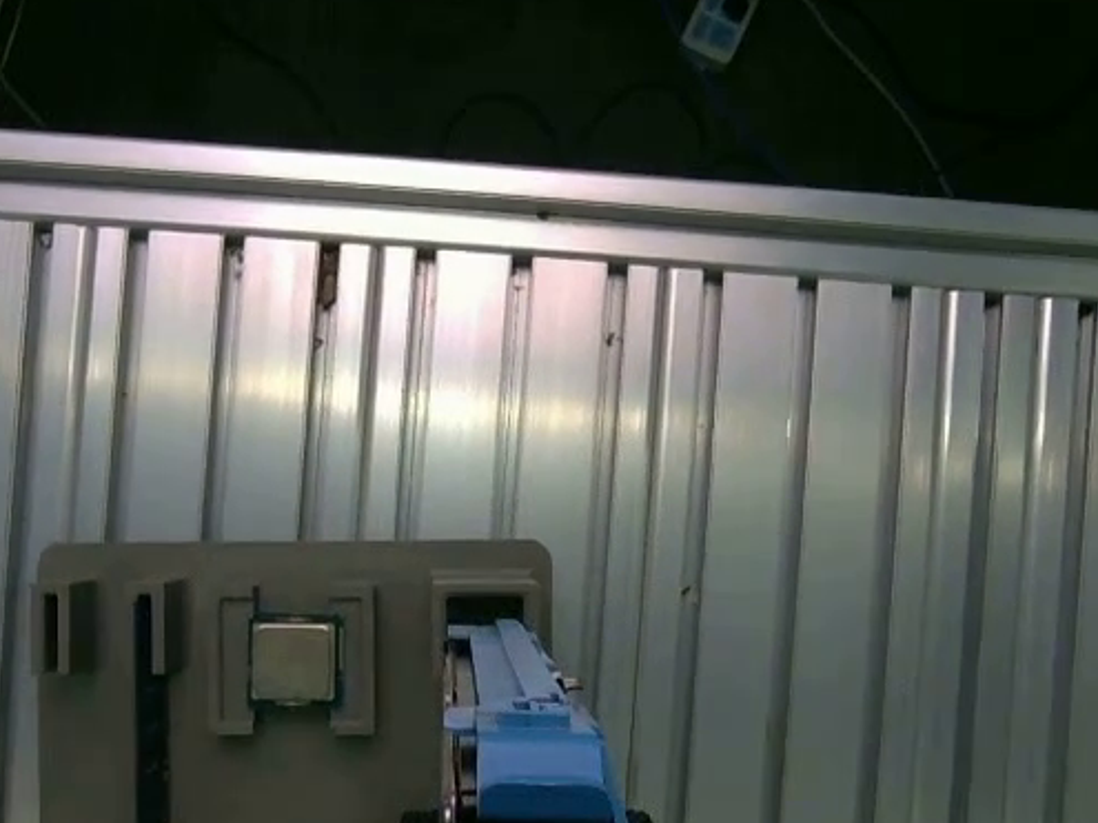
Someone wants to drag the small silver chip to the holder at (89, 586). Do they drag it right or left in the picture? left
Is the small silver chip thinner than 4.5 cm across? Reply YES or NO. YES.
